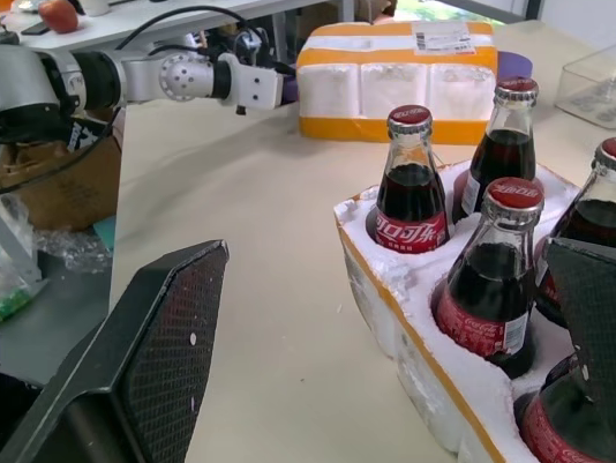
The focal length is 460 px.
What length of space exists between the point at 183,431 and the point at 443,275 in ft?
0.735

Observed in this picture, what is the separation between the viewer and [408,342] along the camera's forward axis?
0.863 ft

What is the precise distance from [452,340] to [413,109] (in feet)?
0.446

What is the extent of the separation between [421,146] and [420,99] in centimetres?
29.5

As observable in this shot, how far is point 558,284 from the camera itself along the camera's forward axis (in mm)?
97

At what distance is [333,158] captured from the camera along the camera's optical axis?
56.3 centimetres

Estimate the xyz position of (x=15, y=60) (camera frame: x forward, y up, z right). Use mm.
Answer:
(388, 146, -249)

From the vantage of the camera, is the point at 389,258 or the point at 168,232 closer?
the point at 389,258

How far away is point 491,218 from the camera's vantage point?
0.683ft

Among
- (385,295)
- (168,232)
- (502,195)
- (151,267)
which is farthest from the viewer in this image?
(168,232)

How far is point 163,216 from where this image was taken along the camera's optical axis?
520 millimetres

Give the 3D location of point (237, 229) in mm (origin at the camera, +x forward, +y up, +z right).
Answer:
(483, 3, -74)

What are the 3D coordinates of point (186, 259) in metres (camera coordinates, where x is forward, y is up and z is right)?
(0.082, -0.005, -0.022)

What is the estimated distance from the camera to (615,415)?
0.249 feet

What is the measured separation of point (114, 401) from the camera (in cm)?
5.7

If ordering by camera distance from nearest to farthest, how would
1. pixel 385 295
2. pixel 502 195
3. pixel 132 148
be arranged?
pixel 502 195 < pixel 385 295 < pixel 132 148

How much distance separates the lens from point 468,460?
237 mm

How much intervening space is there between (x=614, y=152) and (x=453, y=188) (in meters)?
0.112

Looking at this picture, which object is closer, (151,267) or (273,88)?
(151,267)

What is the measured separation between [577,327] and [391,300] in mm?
184

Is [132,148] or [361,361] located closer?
[361,361]

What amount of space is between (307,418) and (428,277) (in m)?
0.132

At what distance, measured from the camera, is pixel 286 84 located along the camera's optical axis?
588 millimetres
